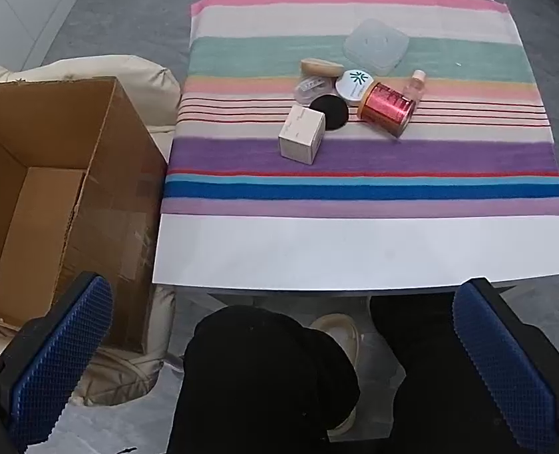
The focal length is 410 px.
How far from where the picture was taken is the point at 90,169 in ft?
1.18

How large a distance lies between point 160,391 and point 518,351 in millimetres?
936

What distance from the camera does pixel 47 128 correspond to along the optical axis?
0.49 meters

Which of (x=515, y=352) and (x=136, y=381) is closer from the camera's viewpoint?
(x=515, y=352)

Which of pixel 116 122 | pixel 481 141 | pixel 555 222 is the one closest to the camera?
pixel 116 122

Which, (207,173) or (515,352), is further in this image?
(207,173)

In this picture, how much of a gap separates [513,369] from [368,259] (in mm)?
406

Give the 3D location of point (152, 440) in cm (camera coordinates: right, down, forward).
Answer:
(-29.3, 51.4, 84.3)

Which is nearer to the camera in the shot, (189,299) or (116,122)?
(116,122)

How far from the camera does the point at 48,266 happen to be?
1.815 feet

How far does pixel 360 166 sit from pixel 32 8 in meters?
1.39

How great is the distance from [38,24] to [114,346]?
4.514 feet

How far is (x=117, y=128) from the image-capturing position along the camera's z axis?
1.321ft

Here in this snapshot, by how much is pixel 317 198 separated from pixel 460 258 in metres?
0.20

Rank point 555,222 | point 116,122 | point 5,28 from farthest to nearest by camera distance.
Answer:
point 5,28, point 555,222, point 116,122

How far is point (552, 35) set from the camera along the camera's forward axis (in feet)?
3.59

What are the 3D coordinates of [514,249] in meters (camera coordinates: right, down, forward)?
(0.299, 0.039, 0.464)

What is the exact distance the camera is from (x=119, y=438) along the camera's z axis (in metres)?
0.85

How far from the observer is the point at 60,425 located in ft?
2.83

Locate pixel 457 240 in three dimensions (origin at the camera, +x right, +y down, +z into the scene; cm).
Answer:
(22.0, 2.2, 47.7)

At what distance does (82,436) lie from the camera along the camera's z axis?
2.796 ft

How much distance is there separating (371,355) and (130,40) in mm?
1235

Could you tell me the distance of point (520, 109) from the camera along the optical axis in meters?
0.52
